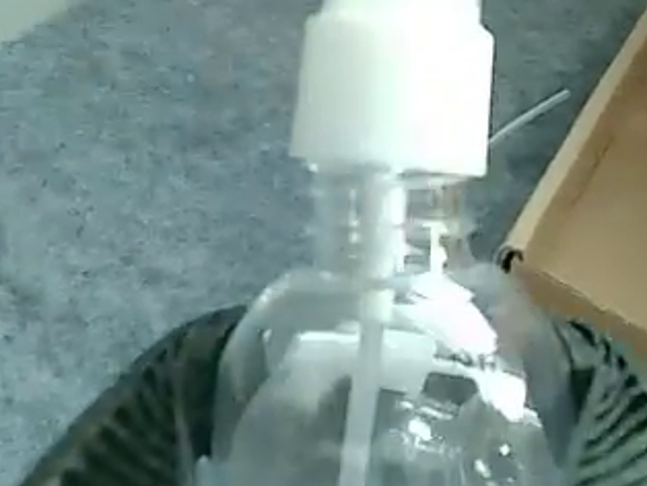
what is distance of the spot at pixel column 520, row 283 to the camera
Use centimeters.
Around 25.0 cm.

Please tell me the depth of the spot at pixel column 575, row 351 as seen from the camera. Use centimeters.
Depth: 10.7 cm.

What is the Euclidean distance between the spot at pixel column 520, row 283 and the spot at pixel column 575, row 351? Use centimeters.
14.5 cm or so.

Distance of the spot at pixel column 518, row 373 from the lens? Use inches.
I'd estimate 4.0 in.

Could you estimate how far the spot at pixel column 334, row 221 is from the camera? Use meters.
0.105 m, roughly.

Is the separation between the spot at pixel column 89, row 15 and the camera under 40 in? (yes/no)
yes

